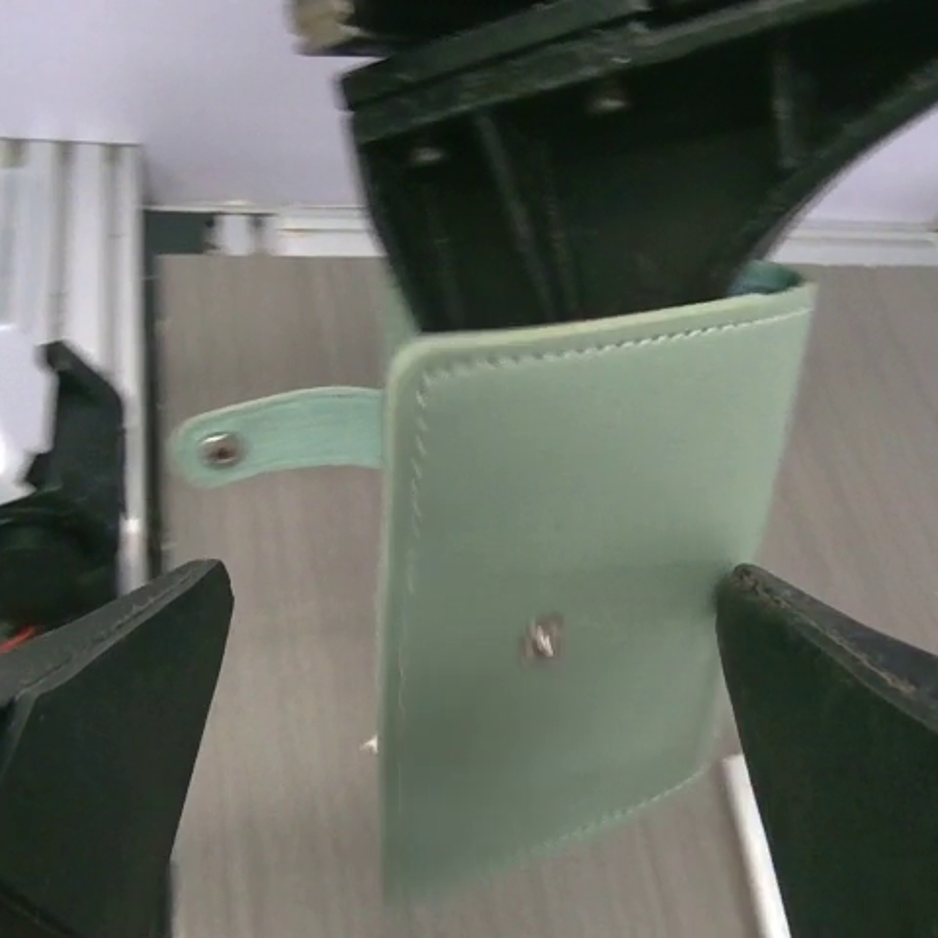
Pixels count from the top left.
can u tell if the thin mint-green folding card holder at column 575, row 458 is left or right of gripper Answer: right
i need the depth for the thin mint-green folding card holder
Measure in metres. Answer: 0.11
